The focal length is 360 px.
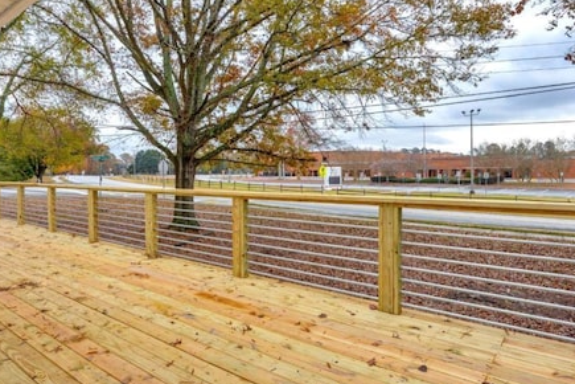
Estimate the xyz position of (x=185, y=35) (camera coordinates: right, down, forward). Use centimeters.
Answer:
(-176, -274, 620)

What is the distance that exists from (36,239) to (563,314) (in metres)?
7.80

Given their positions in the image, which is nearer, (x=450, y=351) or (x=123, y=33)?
(x=450, y=351)

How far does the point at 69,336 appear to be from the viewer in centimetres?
237

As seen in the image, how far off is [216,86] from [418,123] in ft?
39.6

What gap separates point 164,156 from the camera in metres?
8.51

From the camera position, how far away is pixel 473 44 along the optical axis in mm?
5449

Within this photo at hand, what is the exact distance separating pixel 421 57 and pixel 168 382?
574 centimetres

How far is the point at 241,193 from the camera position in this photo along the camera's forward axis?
11.4ft

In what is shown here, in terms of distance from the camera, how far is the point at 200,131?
7.04 meters

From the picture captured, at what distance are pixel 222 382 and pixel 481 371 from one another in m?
1.34

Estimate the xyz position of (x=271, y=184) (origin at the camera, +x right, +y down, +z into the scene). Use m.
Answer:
(-1.26, -0.67, 29.85)

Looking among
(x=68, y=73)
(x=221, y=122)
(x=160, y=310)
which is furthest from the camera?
(x=68, y=73)

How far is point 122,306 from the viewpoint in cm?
288

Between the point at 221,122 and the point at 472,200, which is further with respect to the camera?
the point at 221,122

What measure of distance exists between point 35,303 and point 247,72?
218 inches

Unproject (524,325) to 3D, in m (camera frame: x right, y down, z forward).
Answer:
(3.15, 1.76, 4.73)

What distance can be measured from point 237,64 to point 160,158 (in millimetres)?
3641

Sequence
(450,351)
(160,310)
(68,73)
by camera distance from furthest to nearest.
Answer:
(68,73)
(160,310)
(450,351)

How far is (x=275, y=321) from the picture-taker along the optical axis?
2573mm

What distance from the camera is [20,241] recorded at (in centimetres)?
545

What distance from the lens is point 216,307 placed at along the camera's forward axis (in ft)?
9.29

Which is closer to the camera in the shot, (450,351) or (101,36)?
(450,351)
